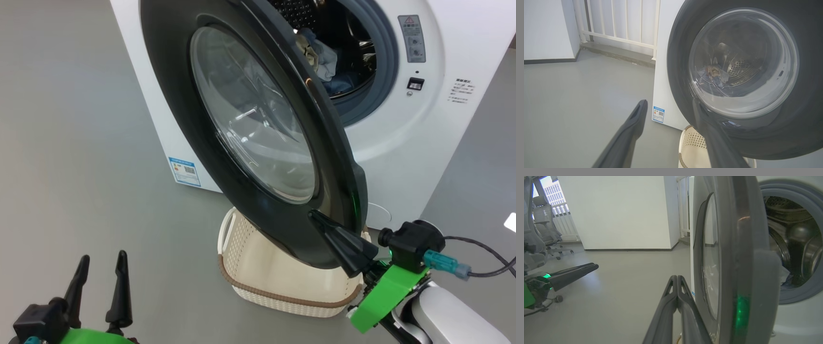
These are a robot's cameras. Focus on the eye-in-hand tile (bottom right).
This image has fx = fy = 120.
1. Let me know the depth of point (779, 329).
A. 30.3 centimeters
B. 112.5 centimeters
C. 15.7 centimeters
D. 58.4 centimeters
A
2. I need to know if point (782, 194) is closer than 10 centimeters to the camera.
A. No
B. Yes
A
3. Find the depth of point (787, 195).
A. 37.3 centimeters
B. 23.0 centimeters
B
